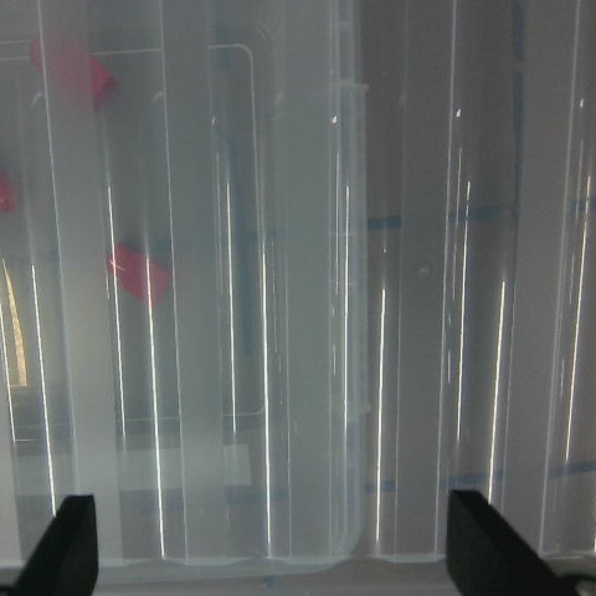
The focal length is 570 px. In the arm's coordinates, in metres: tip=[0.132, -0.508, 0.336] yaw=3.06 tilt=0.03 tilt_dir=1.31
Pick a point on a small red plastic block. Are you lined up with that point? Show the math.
Small red plastic block: pixel (103, 83)
Spot straight below the gripper: (249, 366)
Offset right in the picture ≈ -0.075 m
Offset up in the picture ≈ 0.154 m
Picture right, in the arm's axes = (cos(yaw), sin(yaw)) = (cos(3.06), sin(3.06)) = (-0.997, 0.082)
Picture up, in the arm's axes = (-sin(yaw), cos(yaw)) = (-0.082, -0.997)
Move = offset right × picture right + offset up × picture up = -0.075 × (-0.997, 0.082) + 0.154 × (-0.082, -0.997) = (0.062, -0.160) m
New position = tip + move = (0.132, -0.508) + (0.062, -0.160) = (0.194, -0.668) m
Distance to move = √(0.062² + (-0.160)²) = 0.172 m
Lined up (within 0.02 m)? 0.172 ≥ 0.02, so no
